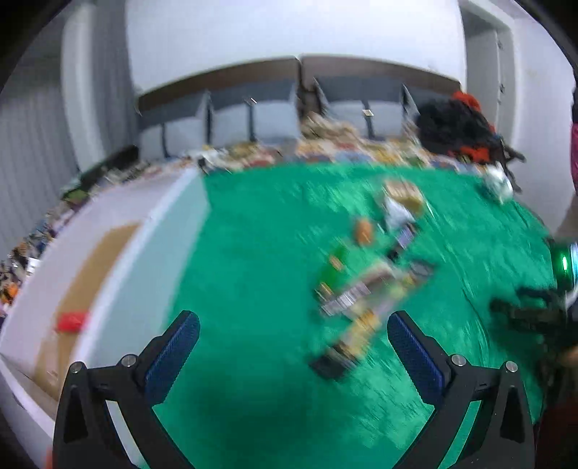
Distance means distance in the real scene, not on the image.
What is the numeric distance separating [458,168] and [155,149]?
1.799 metres

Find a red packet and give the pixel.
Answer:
(72, 321)

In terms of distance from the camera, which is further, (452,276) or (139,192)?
(139,192)

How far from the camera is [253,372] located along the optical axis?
0.644 feet

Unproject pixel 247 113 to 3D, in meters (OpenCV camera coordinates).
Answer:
(-0.257, -0.779, 1.112)

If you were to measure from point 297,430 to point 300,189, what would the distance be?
45.4 centimetres

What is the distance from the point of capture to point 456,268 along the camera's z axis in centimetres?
27.4

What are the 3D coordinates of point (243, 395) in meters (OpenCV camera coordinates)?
(-0.047, 0.143, 0.176)

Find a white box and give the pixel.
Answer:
(119, 260)

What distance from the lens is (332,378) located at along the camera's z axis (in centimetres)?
18.7

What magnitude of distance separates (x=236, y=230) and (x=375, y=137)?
119.2 cm

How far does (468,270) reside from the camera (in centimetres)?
26.7

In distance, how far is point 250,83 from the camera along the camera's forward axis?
110.2 centimetres

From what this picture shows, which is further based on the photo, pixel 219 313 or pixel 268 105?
pixel 268 105

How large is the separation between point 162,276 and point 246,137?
3.726 feet

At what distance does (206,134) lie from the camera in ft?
3.967

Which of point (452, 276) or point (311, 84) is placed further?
point (311, 84)

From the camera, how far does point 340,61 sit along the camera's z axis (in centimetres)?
104.2

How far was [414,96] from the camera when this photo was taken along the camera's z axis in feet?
3.438
